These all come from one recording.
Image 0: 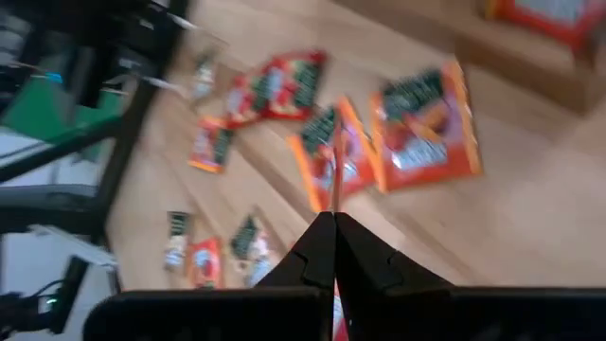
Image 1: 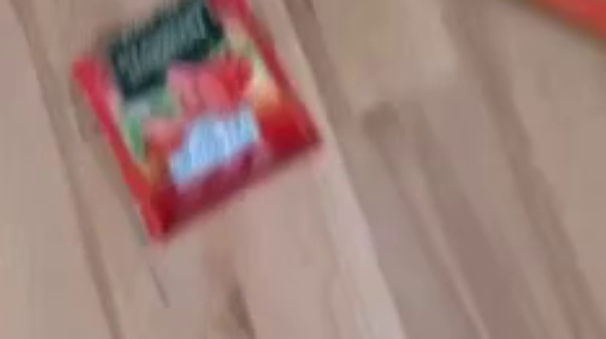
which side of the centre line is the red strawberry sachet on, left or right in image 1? left
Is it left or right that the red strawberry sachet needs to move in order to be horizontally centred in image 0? left
